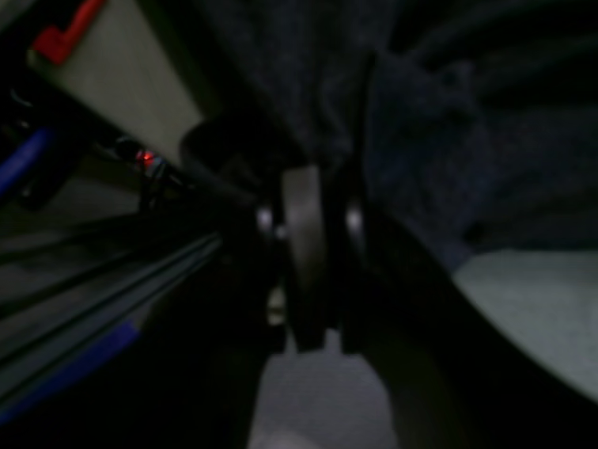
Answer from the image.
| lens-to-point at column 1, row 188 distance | 0.196 meters |
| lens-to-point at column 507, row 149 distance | 0.152 meters |
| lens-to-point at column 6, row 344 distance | 0.184 meters |
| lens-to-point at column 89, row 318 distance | 0.244 meters |
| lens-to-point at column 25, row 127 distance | 0.193 meters |
